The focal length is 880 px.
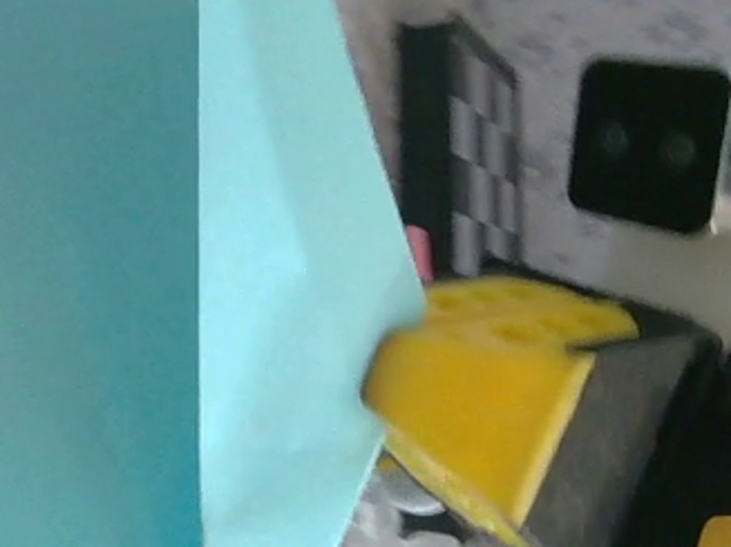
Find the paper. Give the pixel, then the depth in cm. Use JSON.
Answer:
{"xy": [59, 353], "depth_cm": 16.3}

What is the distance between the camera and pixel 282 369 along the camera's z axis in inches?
6.20

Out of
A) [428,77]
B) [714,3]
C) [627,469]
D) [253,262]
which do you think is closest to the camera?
[253,262]

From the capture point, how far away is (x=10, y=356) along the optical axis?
6.51 inches

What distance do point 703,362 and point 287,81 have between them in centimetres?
12.1

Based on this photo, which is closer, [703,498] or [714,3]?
[703,498]

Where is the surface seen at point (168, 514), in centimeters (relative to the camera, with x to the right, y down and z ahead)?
(-3.7, 4.5, 16.3)

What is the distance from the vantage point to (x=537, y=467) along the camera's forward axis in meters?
0.168

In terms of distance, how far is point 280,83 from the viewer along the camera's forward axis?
0.134 meters

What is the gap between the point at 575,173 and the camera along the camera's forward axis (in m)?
0.238

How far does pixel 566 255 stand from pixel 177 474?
692mm

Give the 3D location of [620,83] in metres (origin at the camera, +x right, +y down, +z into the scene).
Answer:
(0.062, -0.047, 0.225)

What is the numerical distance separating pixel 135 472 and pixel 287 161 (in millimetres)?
67

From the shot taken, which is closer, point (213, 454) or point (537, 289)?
point (213, 454)

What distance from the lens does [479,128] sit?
65.3cm

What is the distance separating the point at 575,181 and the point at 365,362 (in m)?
0.097

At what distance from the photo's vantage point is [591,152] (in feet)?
0.766

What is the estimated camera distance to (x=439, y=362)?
0.168 meters
